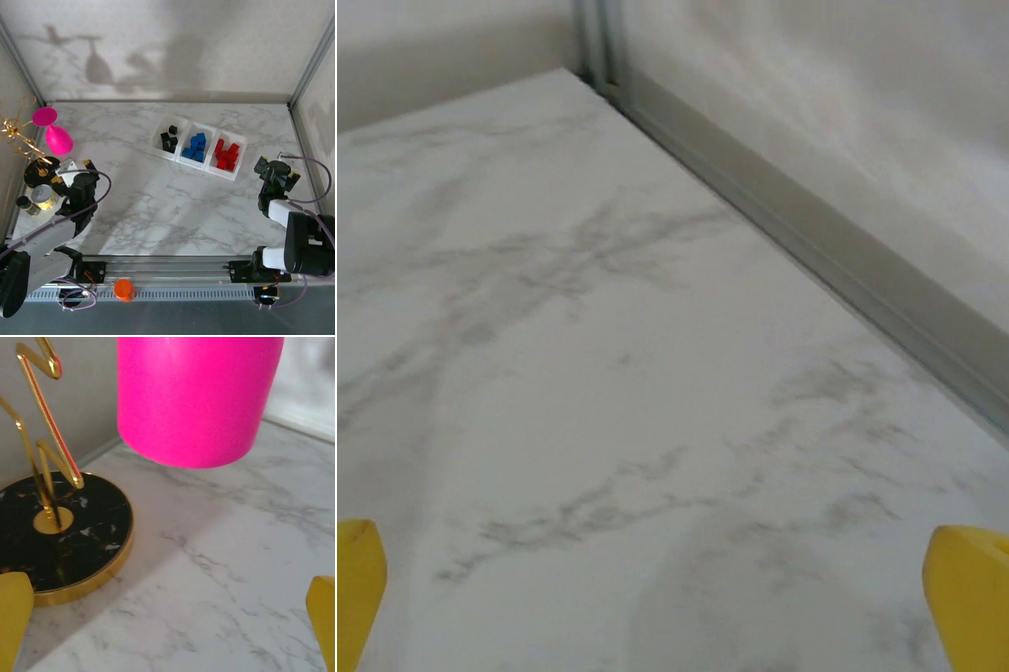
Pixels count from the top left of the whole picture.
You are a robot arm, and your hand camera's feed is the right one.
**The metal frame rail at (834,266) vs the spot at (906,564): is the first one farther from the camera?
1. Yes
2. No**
1. Yes

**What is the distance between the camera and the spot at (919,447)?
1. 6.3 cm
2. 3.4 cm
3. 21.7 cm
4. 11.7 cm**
3. 21.7 cm

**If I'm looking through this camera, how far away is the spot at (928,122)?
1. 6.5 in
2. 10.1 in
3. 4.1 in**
2. 10.1 in

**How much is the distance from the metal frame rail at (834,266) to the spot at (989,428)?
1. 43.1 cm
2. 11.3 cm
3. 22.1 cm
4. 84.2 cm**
2. 11.3 cm

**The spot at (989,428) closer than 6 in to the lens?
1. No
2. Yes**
1. No

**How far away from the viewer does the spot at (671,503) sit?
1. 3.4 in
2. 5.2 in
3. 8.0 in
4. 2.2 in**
3. 8.0 in

